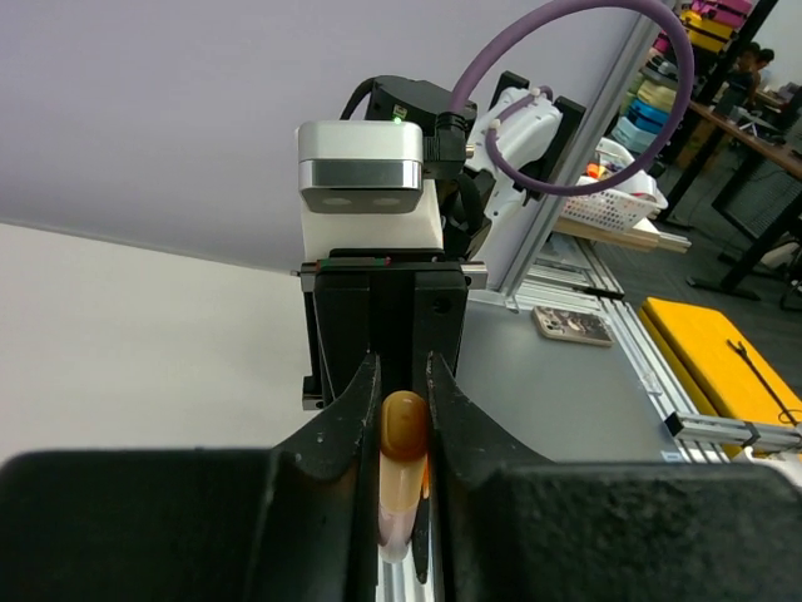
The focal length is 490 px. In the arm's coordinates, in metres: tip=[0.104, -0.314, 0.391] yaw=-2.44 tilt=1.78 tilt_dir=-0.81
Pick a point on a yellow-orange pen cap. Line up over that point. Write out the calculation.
Yellow-orange pen cap: pixel (405, 410)
Going straight down, the gripper lands: below the picture
Gap right in the picture ≈ -0.001 m
Gap up in the picture ≈ -0.026 m, after correcting for the viewing angle (in raw pixels, the point is above the landing spot)
Picture right, in the arm's axes = (cos(yaw), sin(yaw)) = (cos(-2.44), sin(-2.44)) = (-0.764, -0.645)
Picture up, in the arm's axes = (-sin(yaw), cos(yaw)) = (0.645, -0.764)
Move = gap right × picture right + gap up × picture up = -0.001 × (-0.764, -0.645) + (-0.026) × (0.645, -0.764) = (-0.016, 0.021) m
Target = tip + move = (0.104, -0.314) + (-0.016, 0.021) = (0.088, -0.293) m
Length of the move = √((-0.016)² + 0.021²) = 0.026 m
Lined up already (within 0.02 m)? 0.026 ≥ 0.02, so no
